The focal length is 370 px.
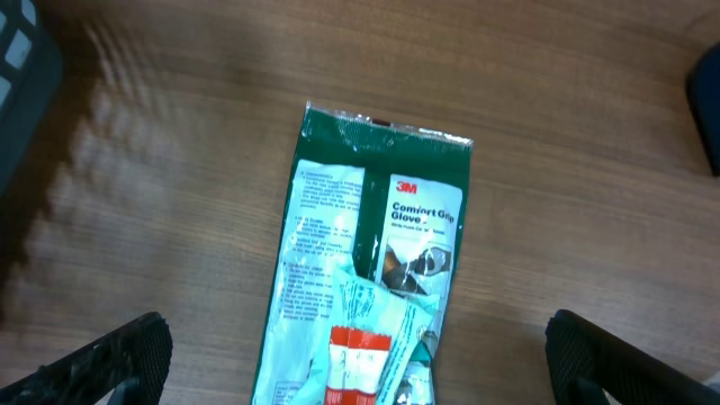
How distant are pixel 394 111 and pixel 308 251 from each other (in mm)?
135

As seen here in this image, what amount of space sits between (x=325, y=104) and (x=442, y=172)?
4.31 inches

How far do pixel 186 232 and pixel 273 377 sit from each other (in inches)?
4.72

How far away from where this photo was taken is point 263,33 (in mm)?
301

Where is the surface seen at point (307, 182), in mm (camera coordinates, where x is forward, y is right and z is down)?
(272, -40, -15)

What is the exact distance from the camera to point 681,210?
323 mm

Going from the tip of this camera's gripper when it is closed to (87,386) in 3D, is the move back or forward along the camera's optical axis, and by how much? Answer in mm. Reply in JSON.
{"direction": "back", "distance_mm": 29}

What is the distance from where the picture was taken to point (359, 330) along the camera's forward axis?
0.20 m

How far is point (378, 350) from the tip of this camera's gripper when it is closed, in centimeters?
11.4

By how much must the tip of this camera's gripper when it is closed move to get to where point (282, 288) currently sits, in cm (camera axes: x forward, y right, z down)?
(16.0, -5.4, 2.6)

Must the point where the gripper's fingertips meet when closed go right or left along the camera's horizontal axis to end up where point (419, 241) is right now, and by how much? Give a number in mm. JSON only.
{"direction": "right", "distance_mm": 44}

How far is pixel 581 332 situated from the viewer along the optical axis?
3.22 inches

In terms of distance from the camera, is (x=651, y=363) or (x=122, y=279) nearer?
(x=651, y=363)

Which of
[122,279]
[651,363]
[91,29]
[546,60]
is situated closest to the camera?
[651,363]

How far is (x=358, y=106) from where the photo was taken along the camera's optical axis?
0.987 feet

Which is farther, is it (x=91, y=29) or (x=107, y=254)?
(x=91, y=29)

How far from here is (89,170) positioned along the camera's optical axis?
264mm

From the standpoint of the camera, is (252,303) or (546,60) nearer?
(252,303)

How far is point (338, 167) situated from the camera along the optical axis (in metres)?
0.28

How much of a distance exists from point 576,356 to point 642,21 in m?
0.41

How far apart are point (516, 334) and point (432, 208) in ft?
0.40

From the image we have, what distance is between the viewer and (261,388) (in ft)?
0.80

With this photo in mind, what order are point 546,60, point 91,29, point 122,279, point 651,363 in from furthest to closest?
point 546,60 → point 91,29 → point 122,279 → point 651,363

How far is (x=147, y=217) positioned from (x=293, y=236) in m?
0.11

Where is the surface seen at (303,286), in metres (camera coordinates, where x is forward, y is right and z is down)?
(0.256, -0.041, 0.058)

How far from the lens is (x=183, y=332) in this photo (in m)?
0.25

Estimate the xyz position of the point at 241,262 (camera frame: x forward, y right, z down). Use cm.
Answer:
(26.7, -8.7, 4.4)
